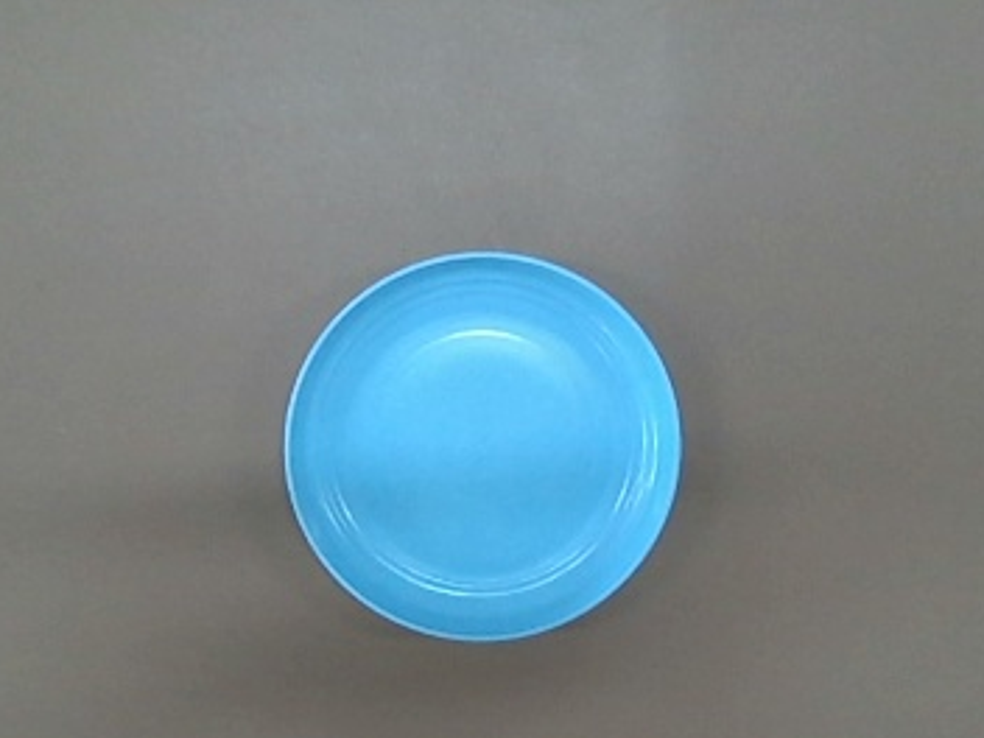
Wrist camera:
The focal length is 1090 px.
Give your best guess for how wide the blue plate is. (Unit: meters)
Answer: 0.197 m
